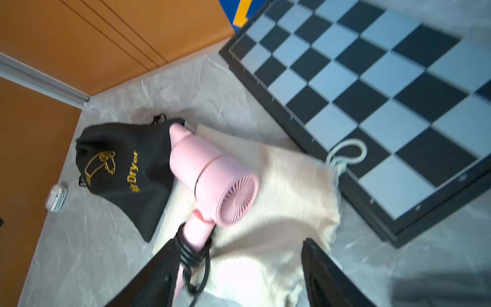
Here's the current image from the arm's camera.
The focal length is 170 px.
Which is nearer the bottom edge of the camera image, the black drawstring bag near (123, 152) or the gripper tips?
The gripper tips are closer to the bottom edge than the black drawstring bag near (123, 152).
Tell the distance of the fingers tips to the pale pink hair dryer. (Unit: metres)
Approximately 0.083 m.
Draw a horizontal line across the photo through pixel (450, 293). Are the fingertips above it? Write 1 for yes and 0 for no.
1.
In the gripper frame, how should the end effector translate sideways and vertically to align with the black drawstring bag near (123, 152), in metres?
It's 0.187 m to the left and 0.038 m down in the gripper's frame.
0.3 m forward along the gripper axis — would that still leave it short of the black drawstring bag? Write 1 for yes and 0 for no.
0
